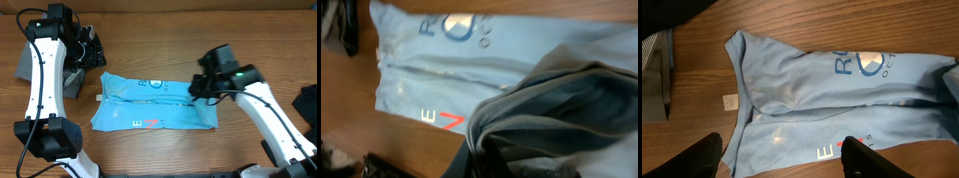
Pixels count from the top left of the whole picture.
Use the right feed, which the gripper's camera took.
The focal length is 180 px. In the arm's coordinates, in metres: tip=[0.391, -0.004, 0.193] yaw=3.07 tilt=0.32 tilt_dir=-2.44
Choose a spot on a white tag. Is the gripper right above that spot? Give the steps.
White tag: pixel (730, 101)
Where the gripper would land: (754, 71)
Error right in the picture ≈ -0.040 m
Error up in the picture ≈ -0.048 m
Picture right, in the arm's axes = (cos(yaw), sin(yaw)) = (cos(3.07), sin(3.07)) = (-0.997, 0.072)
Picture up, in the arm's axes = (-sin(yaw), cos(yaw)) = (-0.072, -0.997)
Move = error right × picture right + error up × picture up = -0.040 × (-0.997, 0.072) + (-0.048) × (-0.072, -0.997) = (0.043, 0.045) m
Target = tip + move = (0.391, -0.004) + (0.043, 0.045) = (0.434, 0.041) m
Distance to move = √(0.043² + 0.045²) = 0.062 m
Lined up (within 0.02 m)? 0.062 ≥ 0.02, so no
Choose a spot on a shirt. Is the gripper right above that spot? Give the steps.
Shirt: pixel (827, 101)
Where the gripper would land: (754, 71)
Error right in the picture ≈ 0.125 m
Error up in the picture ≈ -0.055 m
Picture right, in the arm's axes = (cos(yaw), sin(yaw)) = (cos(3.07), sin(3.07)) = (-0.997, 0.072)
Picture up, in the arm's axes = (-sin(yaw), cos(yaw)) = (-0.072, -0.997)
Move = error right × picture right + error up × picture up = 0.125 × (-0.997, 0.072) + (-0.055) × (-0.072, -0.997) = (-0.121, 0.064) m
Target = tip + move = (0.391, -0.004) + (-0.121, 0.064) = (0.270, 0.060) m
Distance to move = √((-0.121)² + 0.064²) = 0.137 m
Lined up (within 0.02 m)? 0.137 ≥ 0.02, so no
